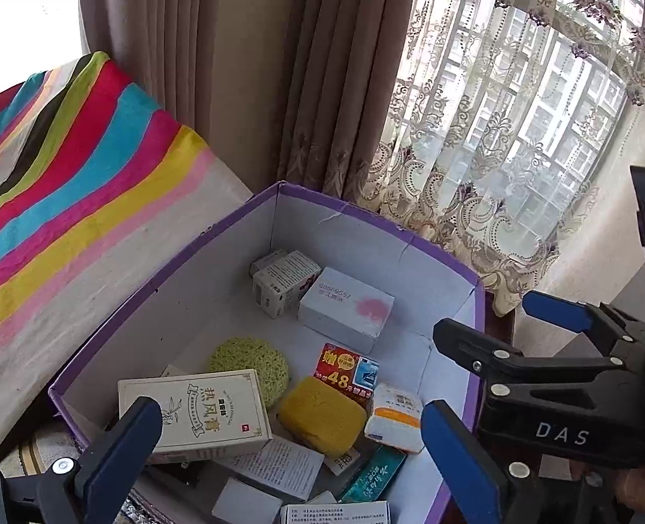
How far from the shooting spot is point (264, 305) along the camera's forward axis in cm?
33.7

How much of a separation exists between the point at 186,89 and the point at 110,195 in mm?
374

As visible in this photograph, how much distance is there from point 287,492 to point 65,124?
512 millimetres

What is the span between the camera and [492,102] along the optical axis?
27.99 inches

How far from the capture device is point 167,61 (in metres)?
0.431

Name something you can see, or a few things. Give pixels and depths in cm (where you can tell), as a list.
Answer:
- red pack (347,370): 28.0 cm
- green round sponge (255,363)
- purple-rimmed cardboard box (431,275): 32.4 cm
- striped cloth (20,201)
- tissue pack (395,418): 22.8 cm
- pink stain (375,308): 34.2 cm

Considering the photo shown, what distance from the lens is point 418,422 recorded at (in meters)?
0.233

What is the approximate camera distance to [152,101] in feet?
1.040

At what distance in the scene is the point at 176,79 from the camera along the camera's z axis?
48.8 centimetres

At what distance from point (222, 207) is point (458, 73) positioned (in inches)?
32.48

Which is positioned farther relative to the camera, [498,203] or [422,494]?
[498,203]

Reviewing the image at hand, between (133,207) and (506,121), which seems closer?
(133,207)

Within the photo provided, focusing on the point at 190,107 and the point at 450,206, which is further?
the point at 450,206

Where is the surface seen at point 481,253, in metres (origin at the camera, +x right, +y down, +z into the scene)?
(0.552, -0.046, 0.998)

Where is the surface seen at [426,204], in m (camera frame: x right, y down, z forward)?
(0.346, -0.196, 0.997)

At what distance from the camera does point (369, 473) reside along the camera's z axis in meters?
0.211

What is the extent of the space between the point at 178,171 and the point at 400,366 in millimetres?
330

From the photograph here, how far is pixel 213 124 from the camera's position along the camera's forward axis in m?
0.695
